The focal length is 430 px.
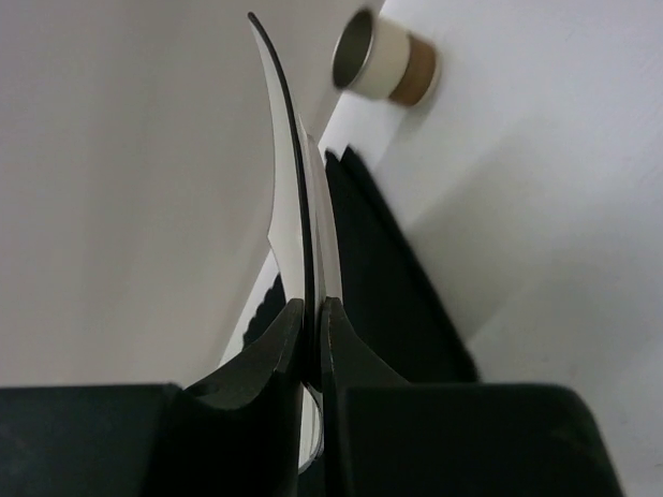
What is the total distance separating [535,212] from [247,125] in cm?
42.8

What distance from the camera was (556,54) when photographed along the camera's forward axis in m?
0.295

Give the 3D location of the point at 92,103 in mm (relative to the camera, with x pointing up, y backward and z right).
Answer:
(180, -522, -296)

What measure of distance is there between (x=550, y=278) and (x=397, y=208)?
0.608 ft

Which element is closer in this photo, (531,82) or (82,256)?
(531,82)

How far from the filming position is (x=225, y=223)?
2.345 feet

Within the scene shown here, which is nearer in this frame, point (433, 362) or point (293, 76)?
point (433, 362)

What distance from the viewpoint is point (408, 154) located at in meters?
0.432

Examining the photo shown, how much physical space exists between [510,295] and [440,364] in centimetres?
7.7

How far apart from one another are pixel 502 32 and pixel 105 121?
0.474 m

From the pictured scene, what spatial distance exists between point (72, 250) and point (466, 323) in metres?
0.623

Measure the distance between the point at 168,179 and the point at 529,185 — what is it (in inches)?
19.90

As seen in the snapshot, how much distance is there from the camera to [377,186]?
0.469 m

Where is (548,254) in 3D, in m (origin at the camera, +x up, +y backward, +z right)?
(-0.004, -0.276, 0.142)

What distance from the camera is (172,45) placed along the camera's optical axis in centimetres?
50.0

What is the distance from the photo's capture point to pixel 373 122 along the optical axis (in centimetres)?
50.3

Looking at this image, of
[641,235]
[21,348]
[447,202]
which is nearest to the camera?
[641,235]

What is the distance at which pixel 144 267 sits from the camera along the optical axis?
73.6 centimetres

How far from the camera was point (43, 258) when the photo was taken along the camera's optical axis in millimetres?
664

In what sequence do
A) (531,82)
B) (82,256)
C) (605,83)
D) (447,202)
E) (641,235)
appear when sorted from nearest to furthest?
1. (641,235)
2. (605,83)
3. (531,82)
4. (447,202)
5. (82,256)

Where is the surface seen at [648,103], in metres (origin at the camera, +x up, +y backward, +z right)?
(0.081, -0.237, 0.178)

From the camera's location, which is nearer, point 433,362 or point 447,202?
point 433,362

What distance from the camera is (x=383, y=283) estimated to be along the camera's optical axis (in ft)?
1.360
